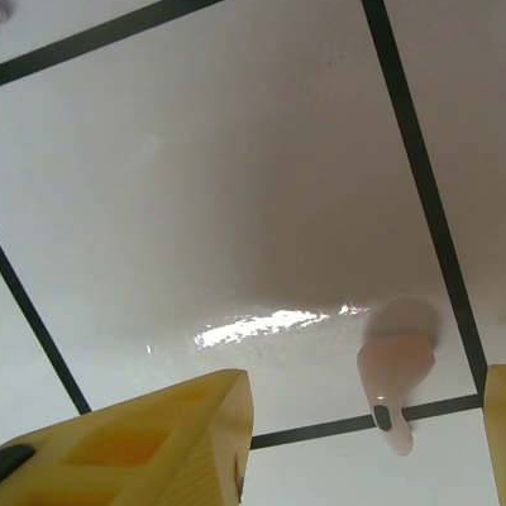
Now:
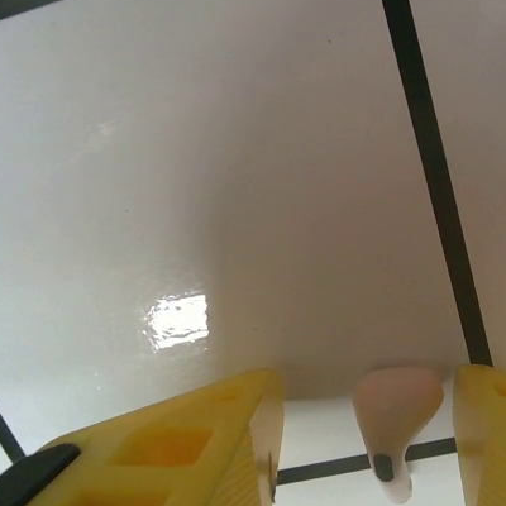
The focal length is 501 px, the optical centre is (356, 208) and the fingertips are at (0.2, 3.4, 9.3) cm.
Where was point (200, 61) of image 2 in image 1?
[224, 86]
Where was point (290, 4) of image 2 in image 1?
[295, 36]
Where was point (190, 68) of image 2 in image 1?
[216, 93]
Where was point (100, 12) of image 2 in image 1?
[145, 50]
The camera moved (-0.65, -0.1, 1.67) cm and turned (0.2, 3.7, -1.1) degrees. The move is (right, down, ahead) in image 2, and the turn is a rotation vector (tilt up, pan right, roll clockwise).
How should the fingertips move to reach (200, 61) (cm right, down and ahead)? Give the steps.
In image 1: (224, 86)
Lens distortion: small
Without the rotation = (224, 86) rotated by (-0.2, -3.7, 1.1) degrees = (191, 83)
Shift in y = 83 - 61 = 22 px
Pixels from centre = 83 - 208 = -125 px
Depth = (focal length * move down - pixels from centre * move ahead) / shift = (501 * (-0.1) - (-125) * 1.67) / 22 = (-50.1 - (-208.75)) / 22 = 158.65 / 22 = 7.2 cm
Right of the camera = (x - centre x) * depth / focal length = (200 - 356) * 7.2 / 501 = -2.2 cm
Down from the camera = (y - centre y) * depth / focal length = (61 - 208) * 7.2 / 501 = -2.1 cm
From the fingertips = (right, down, depth) - fingertips = (-2.2, -2.1, 7.2) - (0.2, 3.4, 9.3) = (-2.4, -5.5, -2.1) cm
Between the fingers? no
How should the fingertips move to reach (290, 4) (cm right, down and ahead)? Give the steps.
In image 1: (295, 36)
Lens distortion: small
Without the rotation = (295, 36) rotated by (-0.2, -3.7, 1.1) degrees = (265, 35)
Shift in y = 35 - 4 = 31 px
Pixels from centre = 35 - 208 = -173 px
Depth = (focal length * move down - pixels from centre * move ahead) / shift = (501 * (-0.1) - (-173) * 1.67) / 31 = (-50.1 - (-288.91)) / 31 = 238.81 / 31 = 7.7 cm
Right of the camera = (x - centre x) * depth / focal length = (290 - 356) * 7.7 / 501 = -1.0 cm
Down from the camera = (y - centre y) * depth / focal length = (4 - 208) * 7.7 / 501 = -3.1 cm
From the fingertips = (right, down, depth) - fingertips = (-1.0, -3.1, 7.7) - (0.2, 3.4, 9.3) = (-1.2, -6.5, -1.6) cm
Between the fingers? no
